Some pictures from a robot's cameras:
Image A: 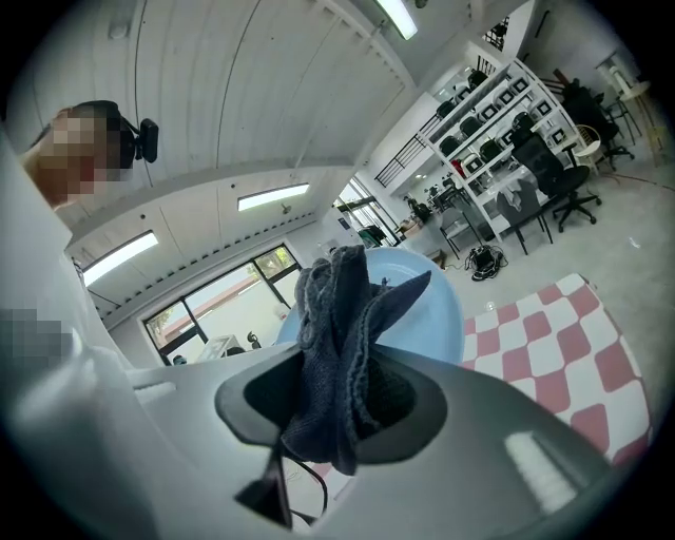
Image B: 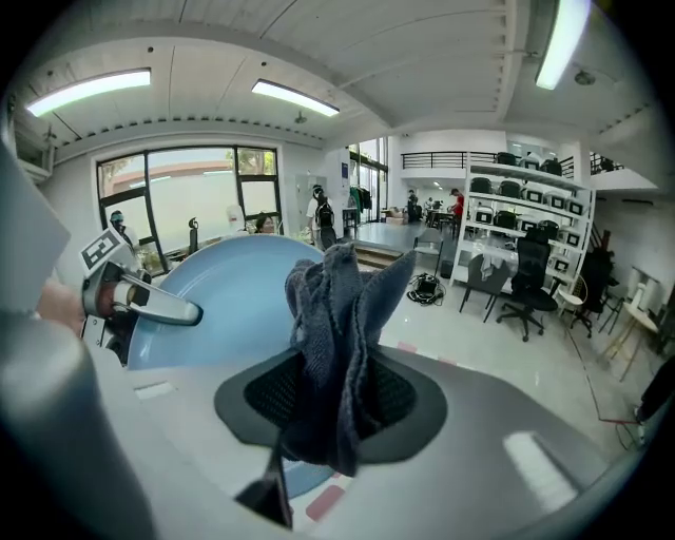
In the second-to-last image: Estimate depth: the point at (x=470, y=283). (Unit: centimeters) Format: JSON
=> {"answer_cm": 164}
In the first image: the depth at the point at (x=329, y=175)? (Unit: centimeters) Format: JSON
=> {"answer_cm": 339}
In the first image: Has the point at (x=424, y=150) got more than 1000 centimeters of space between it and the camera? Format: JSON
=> {"answer": false}
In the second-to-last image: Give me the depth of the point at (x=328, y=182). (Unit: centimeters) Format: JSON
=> {"answer_cm": 368}
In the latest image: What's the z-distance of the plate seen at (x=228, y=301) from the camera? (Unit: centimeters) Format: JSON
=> {"answer_cm": 16}
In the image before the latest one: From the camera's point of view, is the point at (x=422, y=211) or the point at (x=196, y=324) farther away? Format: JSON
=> {"answer": "point at (x=422, y=211)"}
